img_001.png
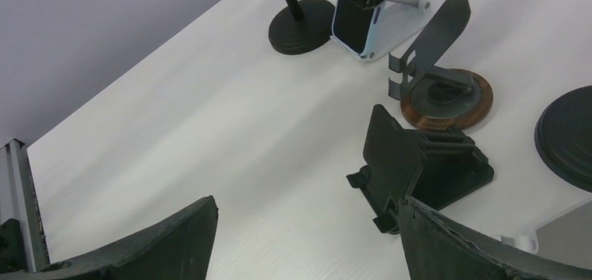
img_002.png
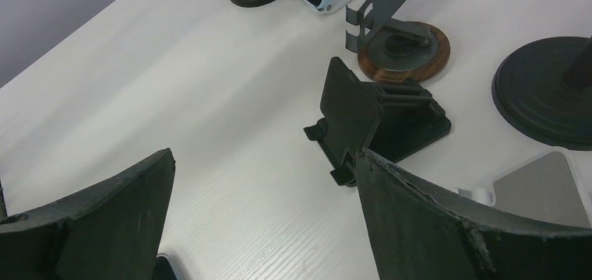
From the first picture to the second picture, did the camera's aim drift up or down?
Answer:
Down.
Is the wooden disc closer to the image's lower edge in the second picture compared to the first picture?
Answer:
No.
